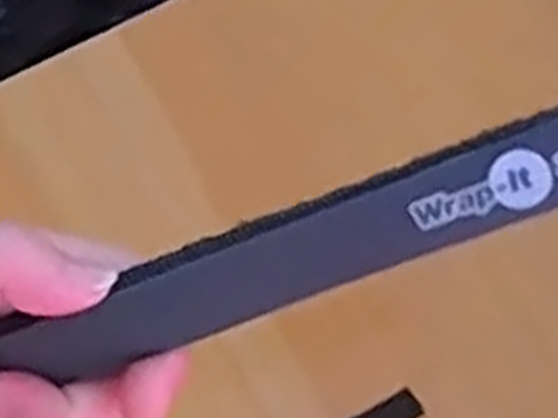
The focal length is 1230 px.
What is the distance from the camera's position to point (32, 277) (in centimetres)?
28.2

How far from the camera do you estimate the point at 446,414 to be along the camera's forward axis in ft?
1.302

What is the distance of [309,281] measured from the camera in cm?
28.4

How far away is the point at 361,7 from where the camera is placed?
433mm

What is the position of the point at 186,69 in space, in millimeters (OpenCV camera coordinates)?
(-32, -48, 426)

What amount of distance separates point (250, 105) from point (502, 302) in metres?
0.108

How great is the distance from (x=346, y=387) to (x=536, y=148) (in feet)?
0.482

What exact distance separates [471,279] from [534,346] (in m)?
0.029

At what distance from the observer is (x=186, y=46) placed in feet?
1.393

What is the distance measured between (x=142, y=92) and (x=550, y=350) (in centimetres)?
15.9

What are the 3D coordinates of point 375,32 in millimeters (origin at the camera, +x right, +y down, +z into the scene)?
(34, -62, 434)

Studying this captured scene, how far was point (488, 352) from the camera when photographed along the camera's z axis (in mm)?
404

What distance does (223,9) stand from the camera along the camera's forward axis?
0.426 meters

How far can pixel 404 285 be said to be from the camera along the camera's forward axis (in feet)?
1.330

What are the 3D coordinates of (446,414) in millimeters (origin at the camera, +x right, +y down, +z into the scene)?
(52, 65, 397)

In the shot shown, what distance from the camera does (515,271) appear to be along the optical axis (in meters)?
0.412
